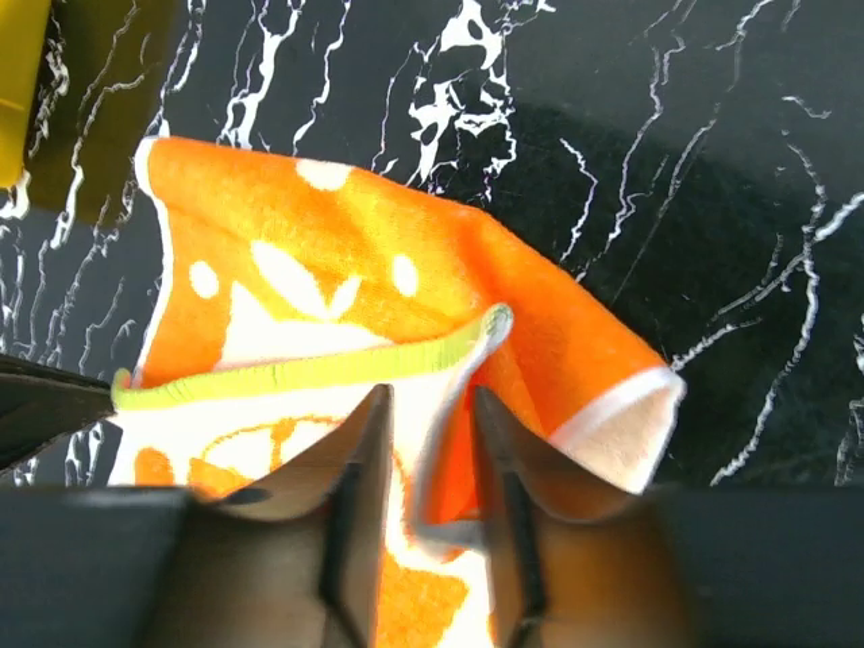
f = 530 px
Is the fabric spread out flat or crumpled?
It is folded over and somewhat crumpled, not spread out flat.
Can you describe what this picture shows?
A gripper's jaws are over an orange and white patterned cloth lying on a black surface with white marble-like veins, with part of a yellow object at the edge.
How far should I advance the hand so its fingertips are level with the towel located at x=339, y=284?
Around 0.072 m
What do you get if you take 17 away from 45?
28
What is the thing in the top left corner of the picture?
It is a bright yellow object, only partly in view.
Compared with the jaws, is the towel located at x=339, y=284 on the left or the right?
Left
